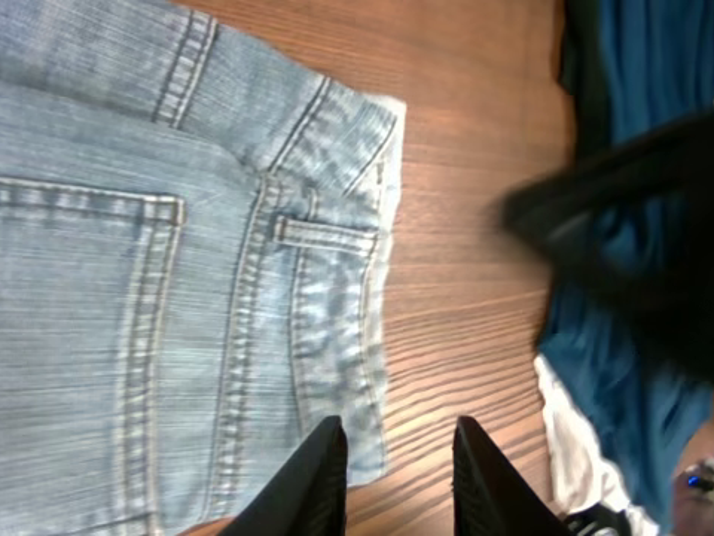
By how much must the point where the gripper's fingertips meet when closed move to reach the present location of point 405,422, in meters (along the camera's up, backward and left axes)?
(-0.066, -0.217, -0.023)

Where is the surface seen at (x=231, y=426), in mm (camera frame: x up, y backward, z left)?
(-80, -250, 63)

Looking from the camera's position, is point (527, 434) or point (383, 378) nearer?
point (383, 378)

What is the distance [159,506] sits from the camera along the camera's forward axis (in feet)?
0.768

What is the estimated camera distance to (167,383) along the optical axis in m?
0.232

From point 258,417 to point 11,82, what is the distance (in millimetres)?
179

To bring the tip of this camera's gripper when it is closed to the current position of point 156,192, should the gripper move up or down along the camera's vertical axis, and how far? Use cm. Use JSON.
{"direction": "up", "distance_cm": 6.7}

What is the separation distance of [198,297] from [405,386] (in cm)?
14.3

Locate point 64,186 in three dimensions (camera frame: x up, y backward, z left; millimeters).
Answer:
(33, -205, 117)

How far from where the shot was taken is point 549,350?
37.9 cm

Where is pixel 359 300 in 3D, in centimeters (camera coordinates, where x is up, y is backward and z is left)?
(-1.9, -28.5, -0.2)

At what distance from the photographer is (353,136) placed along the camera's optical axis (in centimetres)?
27.3

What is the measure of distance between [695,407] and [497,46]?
395 mm

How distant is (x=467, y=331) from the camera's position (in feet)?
1.100

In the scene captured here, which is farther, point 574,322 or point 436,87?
point 574,322

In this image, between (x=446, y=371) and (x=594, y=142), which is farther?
(x=594, y=142)

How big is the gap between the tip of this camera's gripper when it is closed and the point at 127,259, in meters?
0.169

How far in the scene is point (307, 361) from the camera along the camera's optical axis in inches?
10.61

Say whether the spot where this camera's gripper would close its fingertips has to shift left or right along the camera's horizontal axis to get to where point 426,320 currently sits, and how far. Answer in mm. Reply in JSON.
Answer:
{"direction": "right", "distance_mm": 37}

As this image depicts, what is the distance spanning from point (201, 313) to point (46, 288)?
62 mm

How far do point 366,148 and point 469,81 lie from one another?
0.096 m

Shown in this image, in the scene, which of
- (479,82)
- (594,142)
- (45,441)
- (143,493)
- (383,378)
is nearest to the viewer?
(45,441)

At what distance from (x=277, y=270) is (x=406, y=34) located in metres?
0.160

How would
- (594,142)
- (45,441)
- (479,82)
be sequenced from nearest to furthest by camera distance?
(45,441), (479,82), (594,142)

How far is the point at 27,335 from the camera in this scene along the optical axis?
0.203m

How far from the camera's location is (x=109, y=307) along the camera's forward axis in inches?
8.55

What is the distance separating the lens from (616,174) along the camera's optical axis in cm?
15.3
